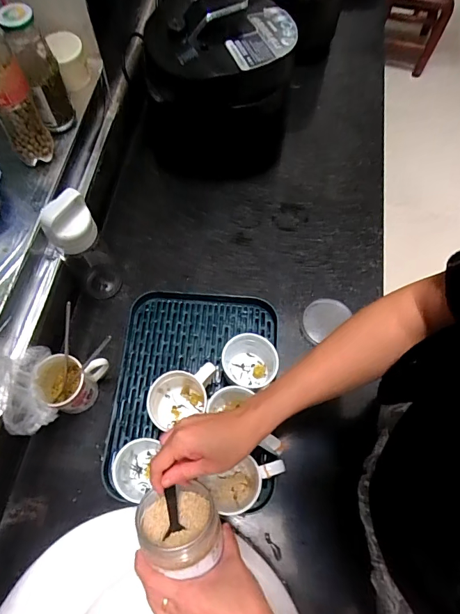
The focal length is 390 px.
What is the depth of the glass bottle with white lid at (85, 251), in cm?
62.5
